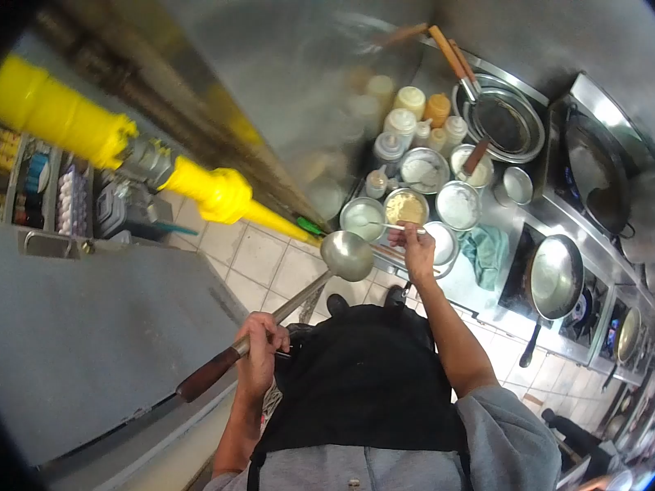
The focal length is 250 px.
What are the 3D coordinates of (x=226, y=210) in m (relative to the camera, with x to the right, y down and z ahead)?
(-0.100, -0.035, 0.234)

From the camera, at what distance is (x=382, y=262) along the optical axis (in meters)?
0.737

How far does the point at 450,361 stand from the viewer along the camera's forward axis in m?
0.383

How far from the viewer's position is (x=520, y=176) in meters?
0.585

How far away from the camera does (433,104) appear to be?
51.0cm

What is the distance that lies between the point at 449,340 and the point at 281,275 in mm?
1192

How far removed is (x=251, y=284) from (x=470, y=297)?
1260 millimetres

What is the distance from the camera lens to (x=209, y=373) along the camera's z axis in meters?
0.256

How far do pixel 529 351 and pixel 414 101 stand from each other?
0.750 metres

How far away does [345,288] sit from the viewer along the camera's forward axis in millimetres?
1452

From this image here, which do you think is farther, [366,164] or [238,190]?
[366,164]

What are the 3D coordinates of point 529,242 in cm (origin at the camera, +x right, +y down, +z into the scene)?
(67.9, -1.0, 65.2)

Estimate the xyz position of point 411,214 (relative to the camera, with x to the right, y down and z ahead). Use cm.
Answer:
(23.2, -8.7, 67.0)

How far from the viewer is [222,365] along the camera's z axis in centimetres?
27.2

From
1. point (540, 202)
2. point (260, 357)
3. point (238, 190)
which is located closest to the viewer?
point (238, 190)

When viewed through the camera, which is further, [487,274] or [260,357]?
[487,274]

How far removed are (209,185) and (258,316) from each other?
21.0 centimetres

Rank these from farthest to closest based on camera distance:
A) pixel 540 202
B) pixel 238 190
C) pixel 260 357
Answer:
pixel 540 202 > pixel 260 357 > pixel 238 190

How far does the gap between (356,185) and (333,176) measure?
0.096 m

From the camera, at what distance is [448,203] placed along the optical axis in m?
0.677

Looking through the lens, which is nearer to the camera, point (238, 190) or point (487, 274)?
point (238, 190)

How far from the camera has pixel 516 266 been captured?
0.657 m

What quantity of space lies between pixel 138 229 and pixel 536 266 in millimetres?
2085
